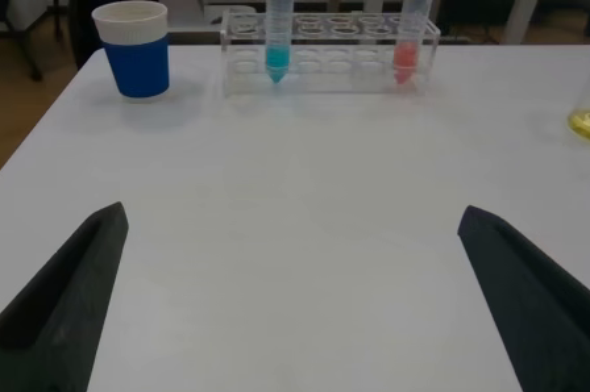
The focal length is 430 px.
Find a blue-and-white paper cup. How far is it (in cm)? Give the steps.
Position in the image: (145, 71)
Endpoints: (105, 51), (166, 48)
Span in pixels = √((166 - 105)² + (51 - 48)²) = 61 px
Physical span ≈ 6.3 cm
Distance from the camera = focal length · physical span / span in pixels = 430 · 6.3 / 61 = 44.4 cm
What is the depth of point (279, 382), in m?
0.242
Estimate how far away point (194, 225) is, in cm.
33.8
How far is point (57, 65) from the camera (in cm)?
242.1
